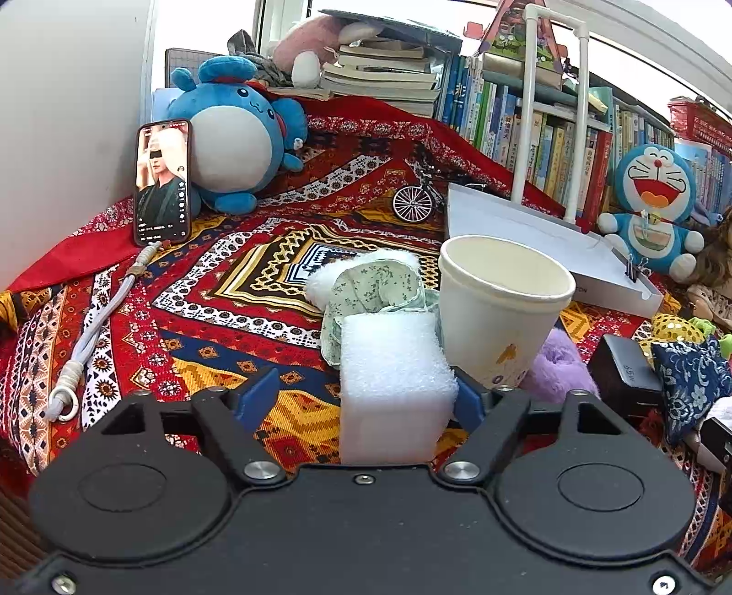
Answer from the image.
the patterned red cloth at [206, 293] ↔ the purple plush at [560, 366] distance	286mm
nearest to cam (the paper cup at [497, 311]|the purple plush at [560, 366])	The paper cup
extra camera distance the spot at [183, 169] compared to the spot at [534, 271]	180mm
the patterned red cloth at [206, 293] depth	285mm
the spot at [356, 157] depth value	539mm
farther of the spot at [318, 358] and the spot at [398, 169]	The spot at [398, 169]
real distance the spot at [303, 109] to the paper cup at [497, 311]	485mm
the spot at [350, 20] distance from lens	460mm
